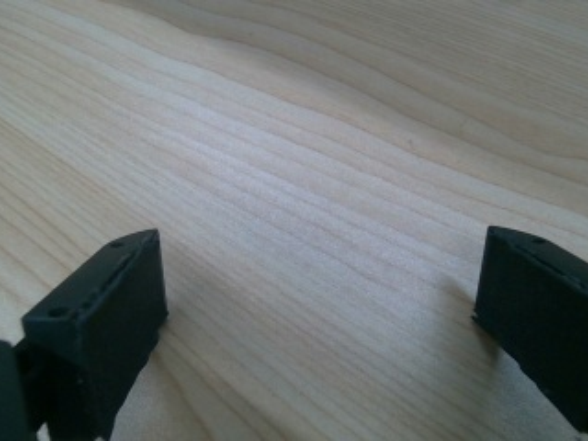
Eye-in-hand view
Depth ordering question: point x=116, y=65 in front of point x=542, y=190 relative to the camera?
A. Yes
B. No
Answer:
B.
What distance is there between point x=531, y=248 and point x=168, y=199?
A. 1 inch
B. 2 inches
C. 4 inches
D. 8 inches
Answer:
C.
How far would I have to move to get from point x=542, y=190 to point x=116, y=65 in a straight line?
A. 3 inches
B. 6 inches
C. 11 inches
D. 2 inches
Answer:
B.
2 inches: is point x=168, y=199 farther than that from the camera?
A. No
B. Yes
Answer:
B.
